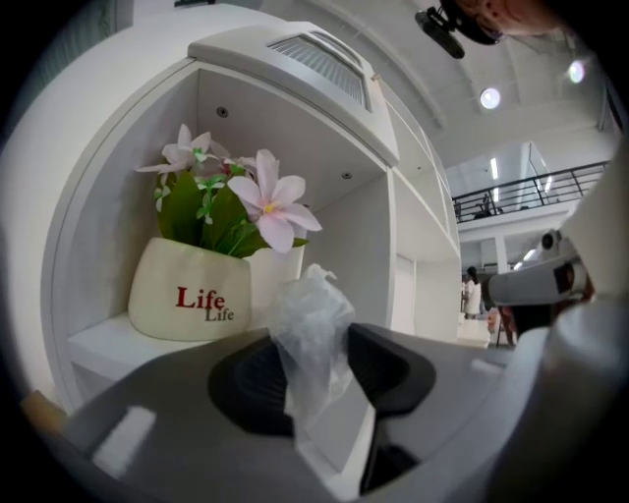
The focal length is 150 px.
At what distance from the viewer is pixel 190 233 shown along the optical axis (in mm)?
107

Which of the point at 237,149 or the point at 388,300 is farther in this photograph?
the point at 237,149

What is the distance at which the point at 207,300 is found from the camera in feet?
0.329

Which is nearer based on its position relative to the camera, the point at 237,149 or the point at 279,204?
the point at 279,204

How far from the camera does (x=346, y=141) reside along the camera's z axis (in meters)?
0.152

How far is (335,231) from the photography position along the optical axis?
0.847ft

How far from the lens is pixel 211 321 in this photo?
0.327ft

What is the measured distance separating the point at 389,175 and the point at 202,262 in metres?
0.246

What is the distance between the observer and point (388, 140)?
0.176m

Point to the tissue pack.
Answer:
(311, 328)

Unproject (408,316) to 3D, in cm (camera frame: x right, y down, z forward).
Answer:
(46.3, 33.5, 64.8)

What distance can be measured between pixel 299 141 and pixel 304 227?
13.1cm

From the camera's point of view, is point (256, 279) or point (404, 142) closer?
point (256, 279)

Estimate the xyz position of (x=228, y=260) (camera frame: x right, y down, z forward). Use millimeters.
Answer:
(-80, 9, 122)

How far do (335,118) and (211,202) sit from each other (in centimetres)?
16.0

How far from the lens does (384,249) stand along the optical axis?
0.553 feet

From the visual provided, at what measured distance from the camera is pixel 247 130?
0.462ft

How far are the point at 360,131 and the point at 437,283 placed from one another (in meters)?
0.791
